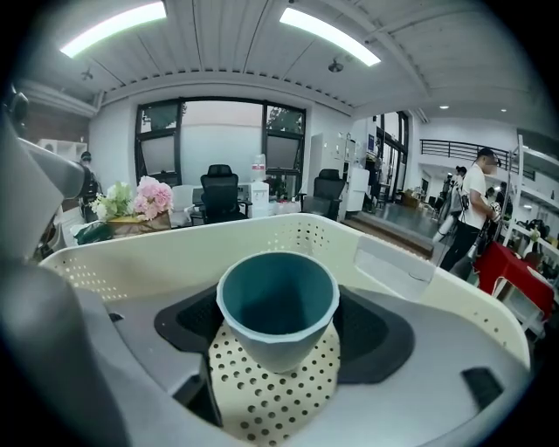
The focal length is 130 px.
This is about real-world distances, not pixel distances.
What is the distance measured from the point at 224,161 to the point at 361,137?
3455 mm

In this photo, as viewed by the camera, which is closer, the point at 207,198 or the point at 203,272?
the point at 203,272

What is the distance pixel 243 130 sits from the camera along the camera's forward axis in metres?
2.258

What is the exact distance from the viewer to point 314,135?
230.3cm

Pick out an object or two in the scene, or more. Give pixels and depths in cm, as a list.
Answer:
- teal cup [278,306]: 10.4 cm

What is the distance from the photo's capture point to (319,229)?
16.3 cm

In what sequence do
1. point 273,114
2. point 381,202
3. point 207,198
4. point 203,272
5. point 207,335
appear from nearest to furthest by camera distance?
point 207,335 < point 203,272 < point 207,198 < point 273,114 < point 381,202

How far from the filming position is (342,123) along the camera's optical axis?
254.7 centimetres

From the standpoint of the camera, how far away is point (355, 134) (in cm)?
274.4

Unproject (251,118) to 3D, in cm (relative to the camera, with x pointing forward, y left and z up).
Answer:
(221.7, 57.5, 208.9)

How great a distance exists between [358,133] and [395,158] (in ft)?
6.880

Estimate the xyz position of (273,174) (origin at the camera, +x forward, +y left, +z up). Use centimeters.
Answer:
(284.3, 13.3, 107.5)

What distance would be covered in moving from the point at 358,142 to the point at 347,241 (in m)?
3.367

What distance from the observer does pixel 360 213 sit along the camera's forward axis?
2.870 metres

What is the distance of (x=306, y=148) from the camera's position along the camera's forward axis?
2660 millimetres

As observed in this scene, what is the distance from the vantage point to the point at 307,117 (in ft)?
7.972

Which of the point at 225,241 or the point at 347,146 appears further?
the point at 347,146

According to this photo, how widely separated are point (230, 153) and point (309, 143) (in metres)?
1.651
